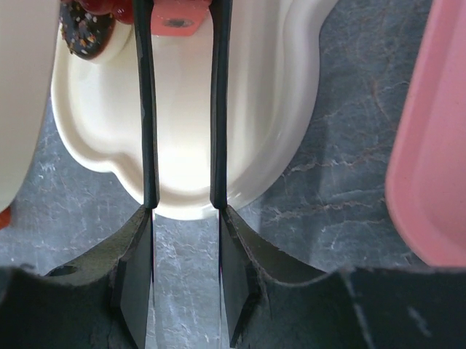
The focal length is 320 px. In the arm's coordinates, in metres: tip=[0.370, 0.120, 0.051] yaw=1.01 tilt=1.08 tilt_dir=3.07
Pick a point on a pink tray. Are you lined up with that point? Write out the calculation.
Pink tray: pixel (443, 172)
Spot straight below the gripper: (237, 204)
Offset right in the picture ≈ 0.094 m
Offset up in the picture ≈ 0.018 m
Picture right, in the arm's axes = (cos(yaw), sin(yaw)) = (cos(1.01), sin(1.01)) = (0.532, 0.847)
Picture up, in the arm's axes = (-sin(yaw), cos(yaw)) = (-0.847, 0.532)
Move = offset right * picture right + offset up * picture up = 0.094 * (0.532, 0.847) + 0.018 * (-0.847, 0.532) = (0.035, 0.089) m
Goal = tip + move = (0.370, 0.120) + (0.035, 0.089) = (0.405, 0.209) m
Length of the move = sqrt(0.035^2 + 0.089^2) = 0.096 m
Lined up (within 0.02 m)? 0.096 >= 0.02, so no
